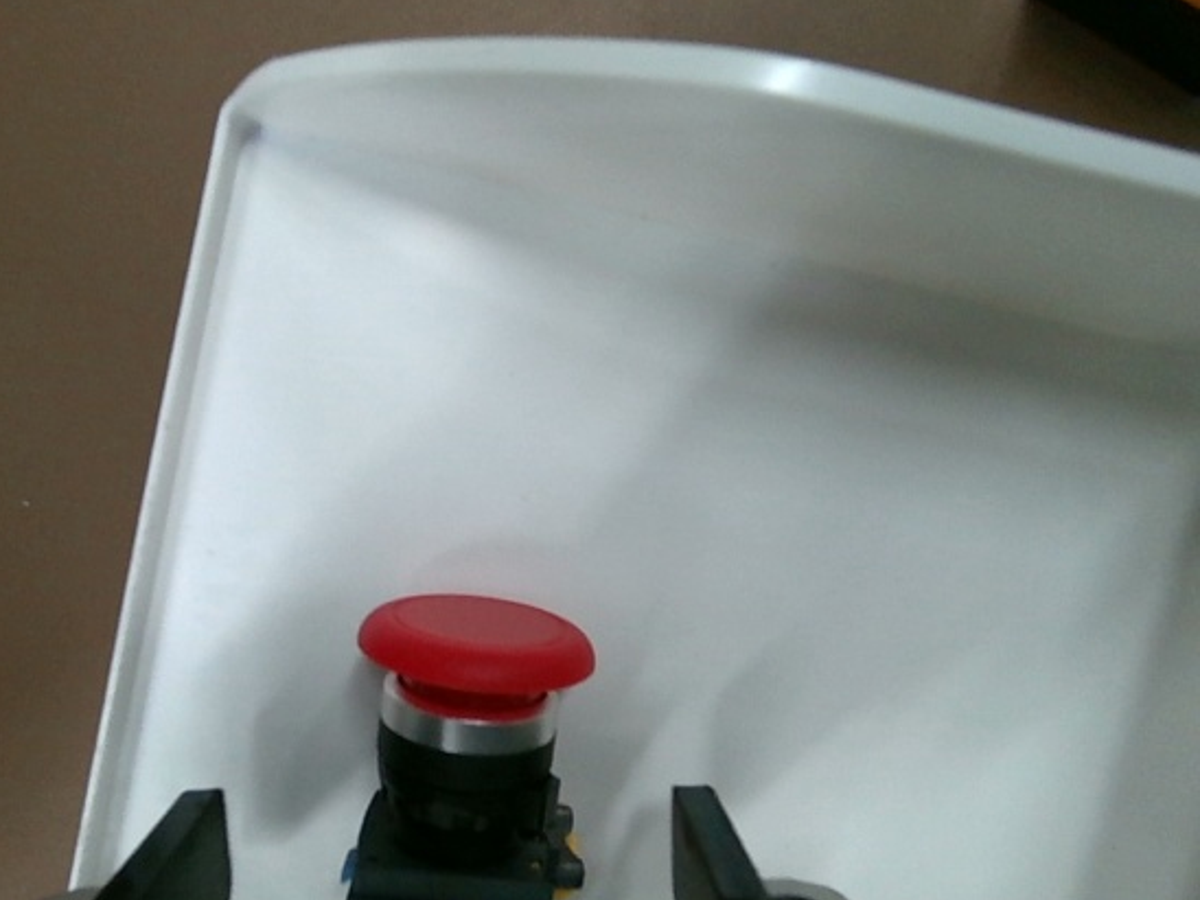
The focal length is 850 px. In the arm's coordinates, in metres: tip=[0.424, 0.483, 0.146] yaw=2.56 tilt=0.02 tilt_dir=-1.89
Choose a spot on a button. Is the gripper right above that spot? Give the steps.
Button: at (471, 728)
Where the gripper would land: (448, 811)
Error right in the image ~ 0.006 m
Error up in the image ~ 0.028 m
Image right, in the arm's axes = (cos(yaw), sin(yaw)) = (cos(2.56), sin(2.56)) = (-0.836, 0.549)
Image up, in the arm's axes = (-sin(yaw), cos(yaw)) = (-0.549, -0.836)
Move = error right * image right + error up * image up = 0.006 * (-0.836, 0.549) + 0.028 * (-0.549, -0.836) = (-0.020, -0.020) m
New position = tip + move = (0.424, 0.483) + (-0.020, -0.020) = (0.404, 0.463) m
Distance to move = sqrt((-0.020)**2 + (-0.020)**2) = 0.028 m
Lined up (within 0.02 m)? 0.028 >= 0.02, so no
